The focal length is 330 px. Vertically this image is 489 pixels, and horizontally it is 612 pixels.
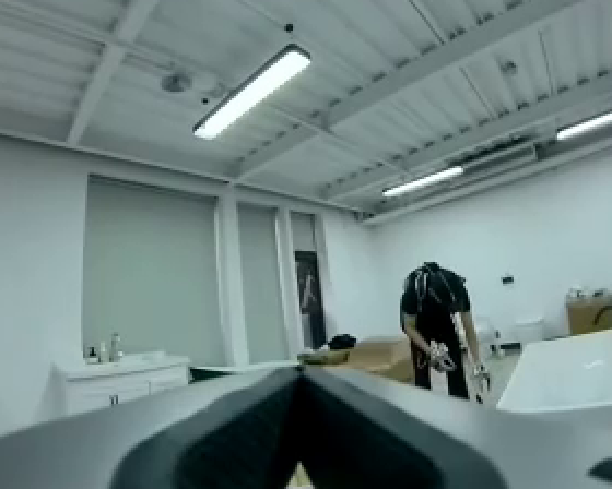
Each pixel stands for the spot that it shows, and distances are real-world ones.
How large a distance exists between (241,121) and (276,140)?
51.0cm

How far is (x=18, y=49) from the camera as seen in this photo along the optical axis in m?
1.46

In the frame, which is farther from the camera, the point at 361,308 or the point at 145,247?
the point at 361,308

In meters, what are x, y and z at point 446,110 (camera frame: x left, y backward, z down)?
(-1.447, -3.040, -1.343)

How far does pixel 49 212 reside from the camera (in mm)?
2344

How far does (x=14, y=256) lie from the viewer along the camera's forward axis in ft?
6.85

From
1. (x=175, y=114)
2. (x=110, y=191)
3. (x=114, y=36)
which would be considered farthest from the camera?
(x=110, y=191)

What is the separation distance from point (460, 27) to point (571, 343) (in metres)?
2.38

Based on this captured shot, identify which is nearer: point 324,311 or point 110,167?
point 110,167

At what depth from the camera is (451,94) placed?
109.93 inches

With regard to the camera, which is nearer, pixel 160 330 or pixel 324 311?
pixel 160 330

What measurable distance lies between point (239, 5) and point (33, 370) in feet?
9.76

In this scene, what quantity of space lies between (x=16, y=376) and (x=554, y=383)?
3.47 meters

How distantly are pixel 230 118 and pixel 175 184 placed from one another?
1.46 meters

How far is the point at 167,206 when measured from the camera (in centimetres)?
336.2

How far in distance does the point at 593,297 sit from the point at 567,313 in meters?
0.54

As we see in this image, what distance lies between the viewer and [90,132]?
8.290ft

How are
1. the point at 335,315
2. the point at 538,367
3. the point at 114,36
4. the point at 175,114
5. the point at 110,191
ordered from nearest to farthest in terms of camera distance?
the point at 114,36, the point at 538,367, the point at 175,114, the point at 110,191, the point at 335,315

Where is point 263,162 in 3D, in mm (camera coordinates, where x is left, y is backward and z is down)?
(452, -3392, -869)

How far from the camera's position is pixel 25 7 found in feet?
3.83

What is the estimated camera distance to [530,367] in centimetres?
176.2

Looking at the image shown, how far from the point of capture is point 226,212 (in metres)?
3.76

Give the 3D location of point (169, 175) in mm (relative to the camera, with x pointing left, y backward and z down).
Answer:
(1471, -3320, -727)
